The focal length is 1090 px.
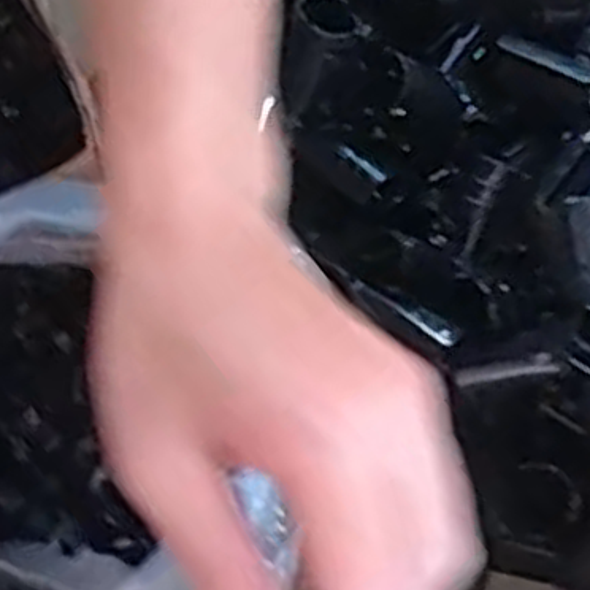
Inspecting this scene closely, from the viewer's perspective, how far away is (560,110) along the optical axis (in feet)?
1.810

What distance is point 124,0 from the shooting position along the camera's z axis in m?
0.310

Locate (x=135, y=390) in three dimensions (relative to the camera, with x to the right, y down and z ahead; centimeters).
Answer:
(-4.2, 2.5, 28.6)

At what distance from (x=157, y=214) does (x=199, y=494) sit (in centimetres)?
7.7

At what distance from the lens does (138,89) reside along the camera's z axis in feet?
1.015

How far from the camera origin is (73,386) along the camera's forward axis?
23.24 inches

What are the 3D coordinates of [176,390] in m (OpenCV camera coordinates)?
(-0.031, 0.025, 0.282)

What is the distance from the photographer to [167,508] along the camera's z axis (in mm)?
279

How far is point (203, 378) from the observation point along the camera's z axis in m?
0.278

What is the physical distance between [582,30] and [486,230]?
12.4 cm

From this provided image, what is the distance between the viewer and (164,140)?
0.305 m

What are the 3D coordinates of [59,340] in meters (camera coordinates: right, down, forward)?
(-0.128, 0.025, 0.588)

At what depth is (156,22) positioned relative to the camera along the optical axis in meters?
0.308

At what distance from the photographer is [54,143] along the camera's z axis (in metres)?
0.561
